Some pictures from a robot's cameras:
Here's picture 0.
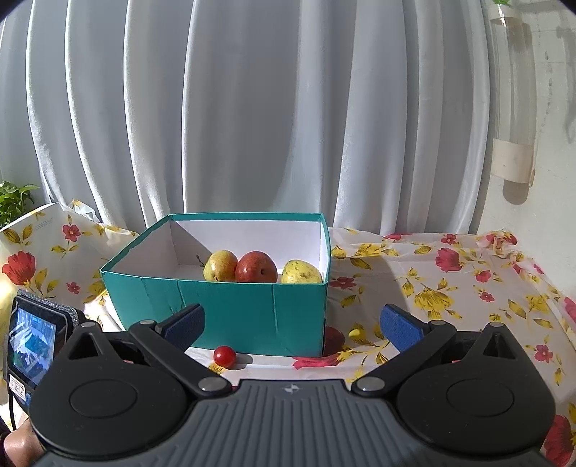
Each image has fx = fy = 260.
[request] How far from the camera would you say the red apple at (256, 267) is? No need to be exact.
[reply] 401 millimeters.
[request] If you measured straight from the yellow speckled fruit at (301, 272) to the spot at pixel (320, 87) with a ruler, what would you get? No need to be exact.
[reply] 370 millimeters.
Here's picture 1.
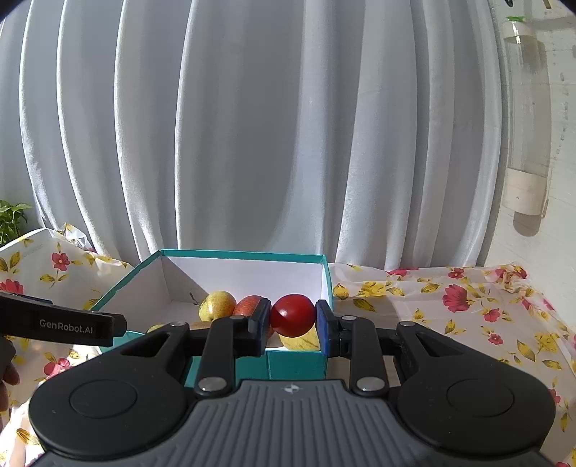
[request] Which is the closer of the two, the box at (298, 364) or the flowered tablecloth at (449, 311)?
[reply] The box.
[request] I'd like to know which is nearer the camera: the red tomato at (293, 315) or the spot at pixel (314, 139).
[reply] The red tomato at (293, 315).
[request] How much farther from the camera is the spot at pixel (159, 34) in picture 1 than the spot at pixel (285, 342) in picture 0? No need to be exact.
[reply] 64 millimeters.
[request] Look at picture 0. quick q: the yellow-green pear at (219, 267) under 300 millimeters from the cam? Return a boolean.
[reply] False
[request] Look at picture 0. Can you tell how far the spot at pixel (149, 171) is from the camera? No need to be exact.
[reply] 502 millimeters.
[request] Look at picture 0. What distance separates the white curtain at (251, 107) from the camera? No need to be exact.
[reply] 494 millimeters.
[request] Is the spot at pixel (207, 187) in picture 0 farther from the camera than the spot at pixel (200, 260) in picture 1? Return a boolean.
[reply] True
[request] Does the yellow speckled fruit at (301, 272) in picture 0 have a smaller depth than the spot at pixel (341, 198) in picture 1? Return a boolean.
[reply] True
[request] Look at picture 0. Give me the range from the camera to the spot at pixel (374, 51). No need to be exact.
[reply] 431 millimeters.
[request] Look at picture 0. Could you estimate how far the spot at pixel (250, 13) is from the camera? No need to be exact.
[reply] 391 millimeters.
